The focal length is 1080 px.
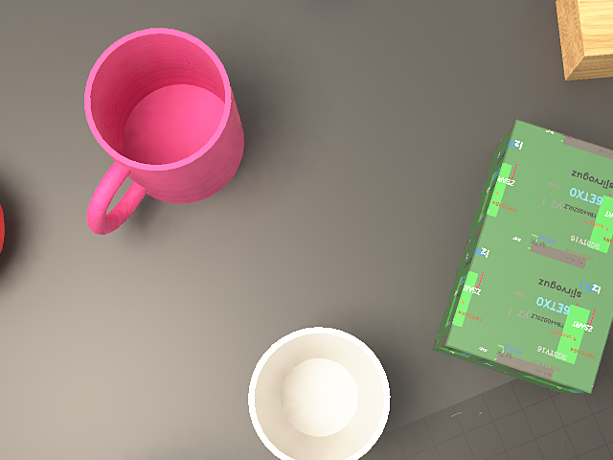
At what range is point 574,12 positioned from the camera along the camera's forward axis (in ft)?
2.020

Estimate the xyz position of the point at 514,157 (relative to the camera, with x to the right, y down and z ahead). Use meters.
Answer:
(0.111, -0.039, 0.574)

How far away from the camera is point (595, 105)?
0.647 meters

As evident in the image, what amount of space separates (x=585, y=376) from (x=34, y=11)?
38.8 centimetres

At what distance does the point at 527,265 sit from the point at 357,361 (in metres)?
0.104

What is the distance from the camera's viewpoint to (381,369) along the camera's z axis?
55.0 centimetres

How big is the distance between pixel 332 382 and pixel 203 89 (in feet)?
0.625

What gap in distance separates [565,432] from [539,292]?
0.342 feet

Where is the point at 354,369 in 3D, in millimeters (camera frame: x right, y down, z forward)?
(27, 78, 601)

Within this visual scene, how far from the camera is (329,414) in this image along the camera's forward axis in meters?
0.618

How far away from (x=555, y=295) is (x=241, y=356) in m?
0.184

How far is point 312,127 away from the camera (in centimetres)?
64.7

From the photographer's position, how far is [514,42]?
0.654 meters

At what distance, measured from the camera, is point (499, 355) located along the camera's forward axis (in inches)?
22.00

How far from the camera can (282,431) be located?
585 mm

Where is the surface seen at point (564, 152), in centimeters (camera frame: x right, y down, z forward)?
(13.8, -4.1, 57.4)

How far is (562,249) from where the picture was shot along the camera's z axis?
56.6cm
